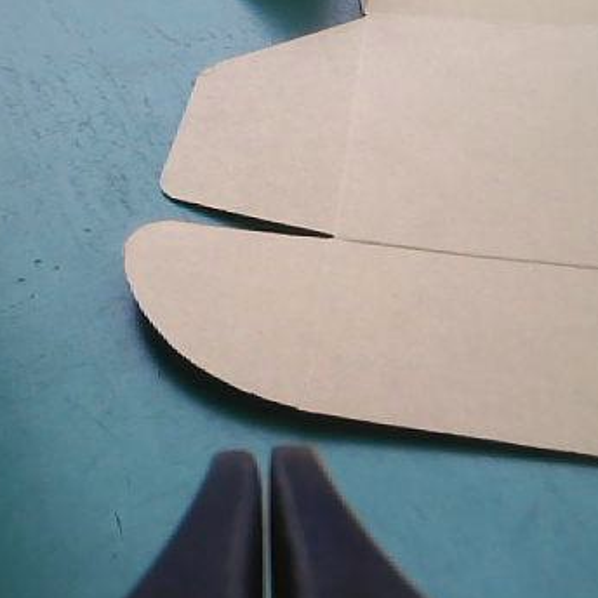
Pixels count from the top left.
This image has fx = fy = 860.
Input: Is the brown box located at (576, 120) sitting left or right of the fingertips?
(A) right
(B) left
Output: A
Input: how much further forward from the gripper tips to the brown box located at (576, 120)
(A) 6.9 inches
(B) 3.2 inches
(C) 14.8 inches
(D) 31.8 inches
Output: C
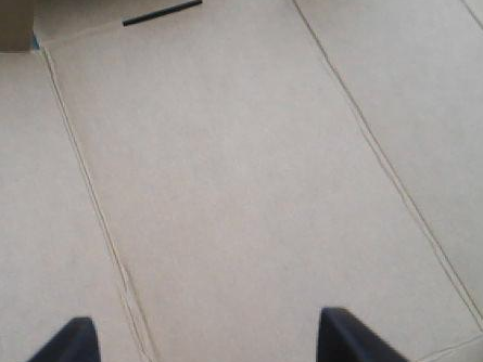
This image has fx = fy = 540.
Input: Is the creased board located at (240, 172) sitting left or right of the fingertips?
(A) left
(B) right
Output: B
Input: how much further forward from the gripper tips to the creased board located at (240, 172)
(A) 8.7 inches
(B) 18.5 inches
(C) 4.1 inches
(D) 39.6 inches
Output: A
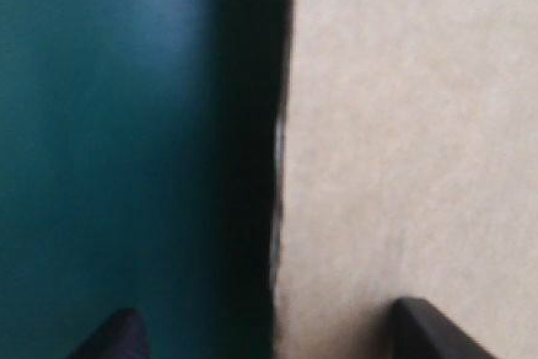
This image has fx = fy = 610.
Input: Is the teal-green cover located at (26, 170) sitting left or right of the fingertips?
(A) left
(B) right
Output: A
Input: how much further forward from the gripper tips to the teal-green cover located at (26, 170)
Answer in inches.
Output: 0.6 inches.
